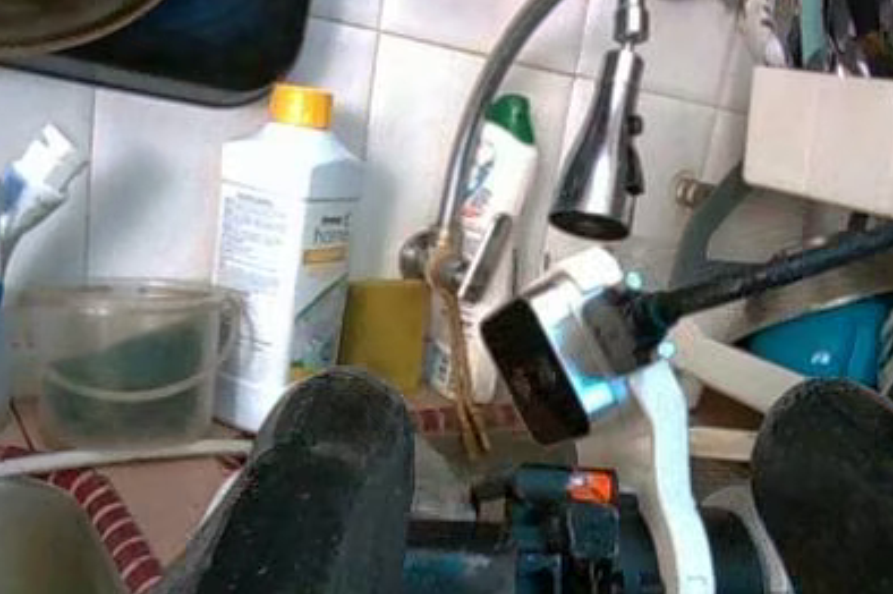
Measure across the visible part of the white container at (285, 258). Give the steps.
Actual span: about 8.7 cm
Opposite edges: (215, 253), (348, 263)
Span in pixels = sqrt((348 - 215)^2 + (263 - 253)^2) = 133 px
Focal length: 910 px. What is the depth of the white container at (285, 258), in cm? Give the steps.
Distance from the camera = focal length * actual span / span in pixels = 910 * 8.7 / 133 = 59.5 cm
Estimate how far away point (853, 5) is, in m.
0.658
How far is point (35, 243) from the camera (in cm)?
57.3
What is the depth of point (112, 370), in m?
0.511
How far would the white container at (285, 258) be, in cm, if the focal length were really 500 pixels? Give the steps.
Distance from the camera = focal length * actual span / span in pixels = 500 * 8.7 / 133 = 32.7 cm
